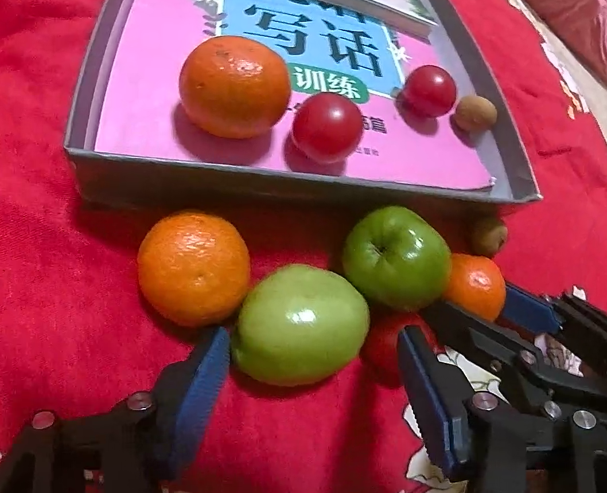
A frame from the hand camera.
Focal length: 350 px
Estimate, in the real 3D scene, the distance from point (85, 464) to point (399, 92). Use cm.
~21.9 centimeters

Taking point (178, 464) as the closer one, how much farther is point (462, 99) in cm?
~12.6 centimeters

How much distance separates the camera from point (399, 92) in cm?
~18.8 centimeters

